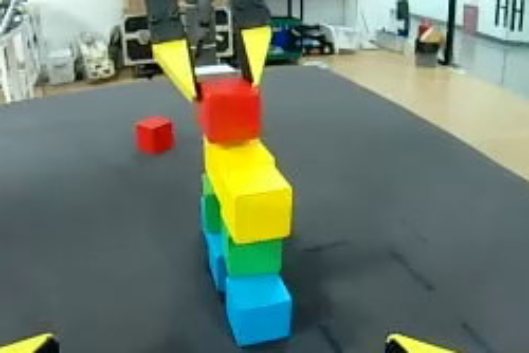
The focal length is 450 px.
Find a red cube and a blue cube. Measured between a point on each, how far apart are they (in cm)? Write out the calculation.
Red cube: at (231, 104), depth ≈ 24.8 cm
Blue cube: at (259, 301), depth ≈ 23.4 cm
Gap across the image ≈ 10.8 cm
Depth gap = 24.8 - 23.4 = 1.4 cm
Distance = sqrt(gap across the image^2 + depth gap^2) = sqrt(10.8^2 + 1.4^2) = 10.9 cm
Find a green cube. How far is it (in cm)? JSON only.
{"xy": [250, 258], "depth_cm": 24.3}
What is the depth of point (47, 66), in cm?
372.7
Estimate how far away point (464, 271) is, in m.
0.286
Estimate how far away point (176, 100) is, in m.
0.644
